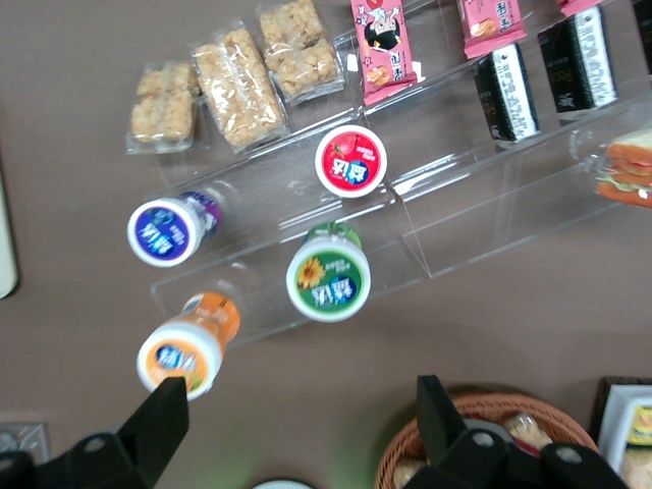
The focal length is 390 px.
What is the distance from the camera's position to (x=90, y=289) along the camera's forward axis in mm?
508

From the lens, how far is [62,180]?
0.477 metres

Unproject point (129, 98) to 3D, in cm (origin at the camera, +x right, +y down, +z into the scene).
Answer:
(-23.4, -17.1, 45.3)

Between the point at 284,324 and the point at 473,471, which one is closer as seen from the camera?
the point at 473,471

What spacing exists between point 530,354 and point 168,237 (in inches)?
18.42

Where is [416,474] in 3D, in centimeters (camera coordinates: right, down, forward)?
(1.7, 4.5, 7.7)

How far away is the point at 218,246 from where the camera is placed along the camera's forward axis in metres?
0.490

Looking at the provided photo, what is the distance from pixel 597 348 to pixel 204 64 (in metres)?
0.592

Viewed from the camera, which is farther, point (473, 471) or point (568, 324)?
point (568, 324)

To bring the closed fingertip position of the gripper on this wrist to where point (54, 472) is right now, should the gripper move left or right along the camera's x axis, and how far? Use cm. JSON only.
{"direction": "left", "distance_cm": 5.6}

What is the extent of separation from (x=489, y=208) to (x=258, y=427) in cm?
42.7

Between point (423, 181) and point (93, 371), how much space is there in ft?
1.662

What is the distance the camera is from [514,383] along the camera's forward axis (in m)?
0.526

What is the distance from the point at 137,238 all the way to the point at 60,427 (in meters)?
0.426

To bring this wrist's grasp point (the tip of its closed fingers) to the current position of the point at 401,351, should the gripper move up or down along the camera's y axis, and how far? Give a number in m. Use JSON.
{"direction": "down", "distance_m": 0.088}

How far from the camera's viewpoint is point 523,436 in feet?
1.602

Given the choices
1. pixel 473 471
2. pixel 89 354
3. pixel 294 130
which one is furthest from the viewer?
pixel 89 354

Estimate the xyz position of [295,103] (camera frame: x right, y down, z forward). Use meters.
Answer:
(-0.039, -0.160, 0.443)

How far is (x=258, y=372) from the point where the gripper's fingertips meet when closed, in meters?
0.404

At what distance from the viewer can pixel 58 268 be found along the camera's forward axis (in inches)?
19.77

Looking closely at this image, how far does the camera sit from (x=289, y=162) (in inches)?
18.25

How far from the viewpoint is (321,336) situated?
51.6 centimetres

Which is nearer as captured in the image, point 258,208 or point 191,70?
point 191,70

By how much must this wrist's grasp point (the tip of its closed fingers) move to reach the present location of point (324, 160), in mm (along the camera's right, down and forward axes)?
(5, -118, 144)

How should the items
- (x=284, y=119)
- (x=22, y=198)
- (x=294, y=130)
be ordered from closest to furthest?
(x=284, y=119)
(x=294, y=130)
(x=22, y=198)

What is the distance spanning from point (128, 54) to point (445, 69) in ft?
1.180

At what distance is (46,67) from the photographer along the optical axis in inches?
17.64
